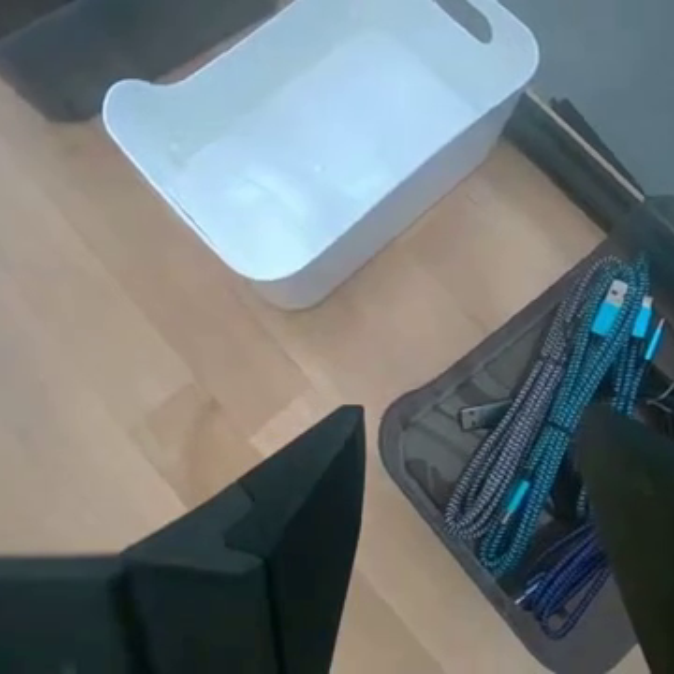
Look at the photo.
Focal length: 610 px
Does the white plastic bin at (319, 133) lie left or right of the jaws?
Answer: The white plastic bin at (319, 133) is positioned to the gripper's left.
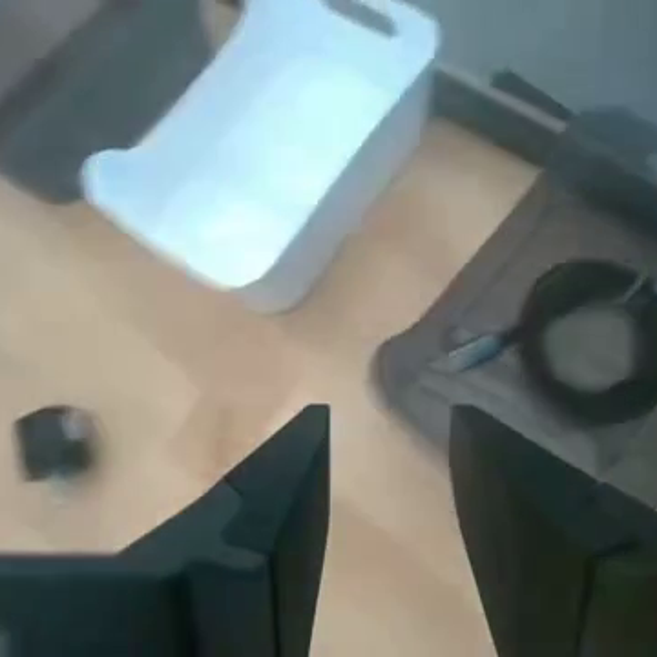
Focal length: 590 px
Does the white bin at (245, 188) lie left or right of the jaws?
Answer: The white bin at (245, 188) is positioned to the gripper's left.
